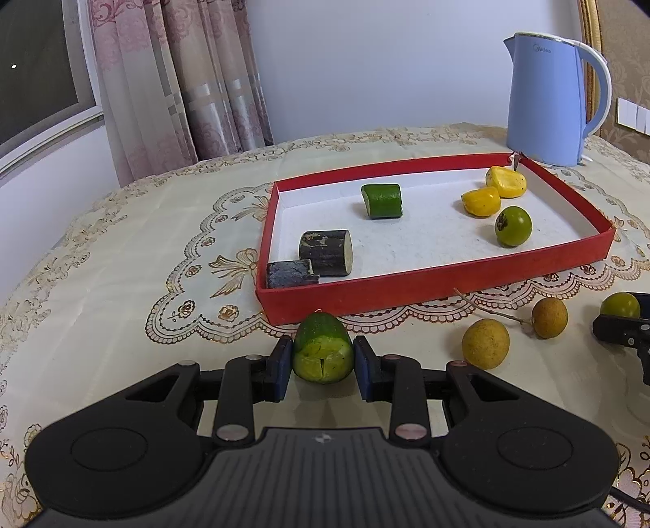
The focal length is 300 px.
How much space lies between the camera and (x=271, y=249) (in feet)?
0.844

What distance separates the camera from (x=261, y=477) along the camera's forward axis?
4.7cm

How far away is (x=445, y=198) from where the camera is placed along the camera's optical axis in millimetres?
310

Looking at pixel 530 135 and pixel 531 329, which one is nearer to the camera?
pixel 531 329

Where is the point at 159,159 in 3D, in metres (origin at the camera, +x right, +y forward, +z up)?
(-0.475, 0.750, 0.323)

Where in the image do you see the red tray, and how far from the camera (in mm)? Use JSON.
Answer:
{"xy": [427, 284], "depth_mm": 189}

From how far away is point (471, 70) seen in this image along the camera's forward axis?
35.40 inches

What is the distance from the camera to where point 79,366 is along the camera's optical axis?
194mm

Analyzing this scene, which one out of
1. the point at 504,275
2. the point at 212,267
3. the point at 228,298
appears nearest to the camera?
the point at 504,275

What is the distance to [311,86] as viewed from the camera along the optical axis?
1102 millimetres

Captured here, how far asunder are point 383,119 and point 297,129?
1.241 ft

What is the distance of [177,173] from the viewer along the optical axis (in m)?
0.577

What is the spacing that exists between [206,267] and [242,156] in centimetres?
37.1

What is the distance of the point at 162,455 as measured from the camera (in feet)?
0.159

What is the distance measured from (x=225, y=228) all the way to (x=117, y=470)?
317 millimetres

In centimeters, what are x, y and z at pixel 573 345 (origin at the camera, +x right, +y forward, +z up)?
(16.8, 14.8, -5.1)

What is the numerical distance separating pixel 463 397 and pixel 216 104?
997mm

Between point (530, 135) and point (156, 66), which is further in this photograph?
point (156, 66)
